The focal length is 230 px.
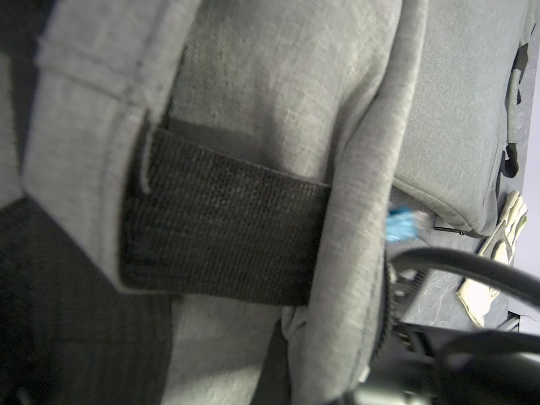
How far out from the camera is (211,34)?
65mm

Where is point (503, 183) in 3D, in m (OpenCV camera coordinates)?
(0.481, -0.036, 0.450)

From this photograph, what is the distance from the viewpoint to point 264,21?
6.7 cm

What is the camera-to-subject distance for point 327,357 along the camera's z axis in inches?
2.44

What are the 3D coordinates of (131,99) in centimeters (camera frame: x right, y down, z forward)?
(-3.3, -2.3, 5.8)

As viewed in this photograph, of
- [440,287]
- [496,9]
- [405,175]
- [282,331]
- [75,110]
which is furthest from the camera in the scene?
[440,287]

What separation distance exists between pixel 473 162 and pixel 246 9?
1.104 feet

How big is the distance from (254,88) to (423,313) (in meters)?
0.421

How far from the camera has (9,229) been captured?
0.071 m

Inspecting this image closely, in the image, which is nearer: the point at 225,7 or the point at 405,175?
the point at 225,7

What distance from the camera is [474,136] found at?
10.70 inches

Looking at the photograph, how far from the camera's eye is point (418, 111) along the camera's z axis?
0.225 meters

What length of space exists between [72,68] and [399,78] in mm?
91

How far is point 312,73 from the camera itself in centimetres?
7.0

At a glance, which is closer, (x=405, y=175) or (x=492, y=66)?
(x=405, y=175)

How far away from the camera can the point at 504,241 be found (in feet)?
1.461

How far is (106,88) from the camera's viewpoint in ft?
0.189

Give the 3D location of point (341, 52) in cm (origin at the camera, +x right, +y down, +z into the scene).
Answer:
(2.3, -4.4, 7.2)

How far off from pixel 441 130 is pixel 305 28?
0.249 m

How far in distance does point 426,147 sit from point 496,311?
1.711ft

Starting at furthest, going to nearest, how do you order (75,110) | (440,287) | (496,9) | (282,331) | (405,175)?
(440,287)
(496,9)
(405,175)
(282,331)
(75,110)

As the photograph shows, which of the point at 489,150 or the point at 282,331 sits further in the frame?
the point at 489,150

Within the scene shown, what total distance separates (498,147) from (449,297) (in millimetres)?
241
